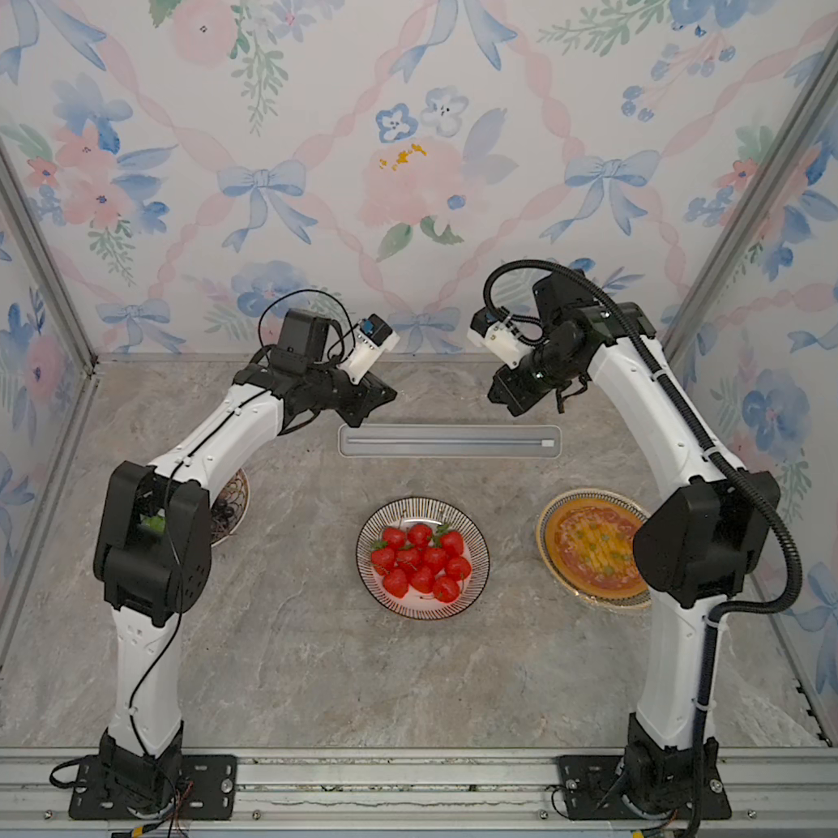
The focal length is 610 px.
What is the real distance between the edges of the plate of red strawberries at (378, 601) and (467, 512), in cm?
20.2
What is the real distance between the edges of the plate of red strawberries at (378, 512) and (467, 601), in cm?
19.2
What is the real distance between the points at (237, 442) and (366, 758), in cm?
47.3
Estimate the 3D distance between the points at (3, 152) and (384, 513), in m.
0.81
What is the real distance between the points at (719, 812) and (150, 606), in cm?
73.4
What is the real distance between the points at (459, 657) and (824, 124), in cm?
92.5
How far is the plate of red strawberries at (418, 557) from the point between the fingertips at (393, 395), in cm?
25.1
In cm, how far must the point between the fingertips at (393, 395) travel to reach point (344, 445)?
11.7
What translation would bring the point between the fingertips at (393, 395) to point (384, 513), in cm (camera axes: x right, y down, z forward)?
-0.9, 18.7, 5.7
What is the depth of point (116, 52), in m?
0.83
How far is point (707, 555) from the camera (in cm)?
56.7
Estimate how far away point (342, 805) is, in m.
0.75
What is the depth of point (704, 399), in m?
1.13
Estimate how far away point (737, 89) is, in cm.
86.8
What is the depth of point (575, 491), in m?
1.01
